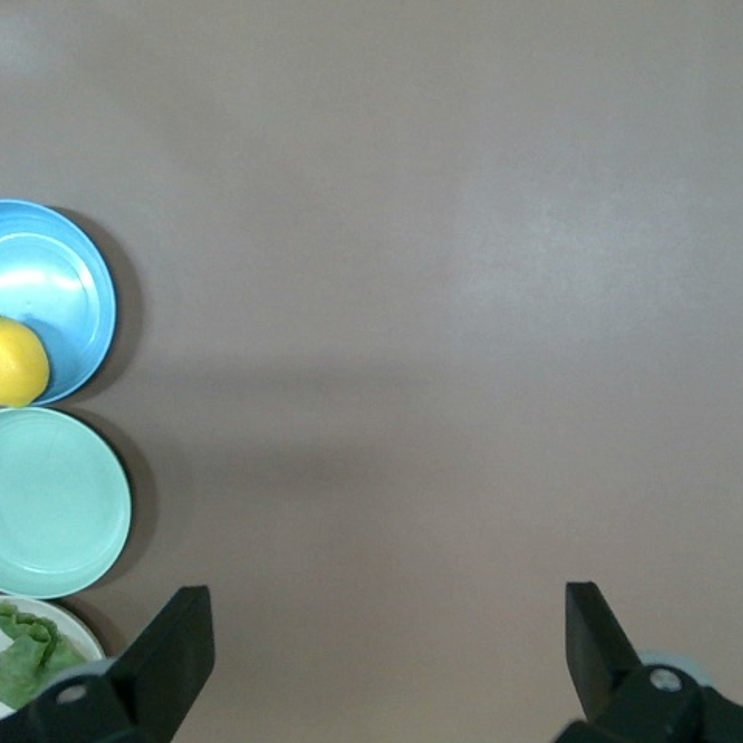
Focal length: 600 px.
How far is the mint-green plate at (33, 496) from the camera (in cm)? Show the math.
Real size ≈ 19.5 cm
Edges: (32, 407), (32, 596)
Apparent size = 596 - 407 = 189 px
Depth = focal length × real size / apparent size = 600 × 19.5 / 189 = 61.9 cm
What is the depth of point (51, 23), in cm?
56.4
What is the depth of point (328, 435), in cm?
60.4
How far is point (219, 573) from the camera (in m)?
0.624
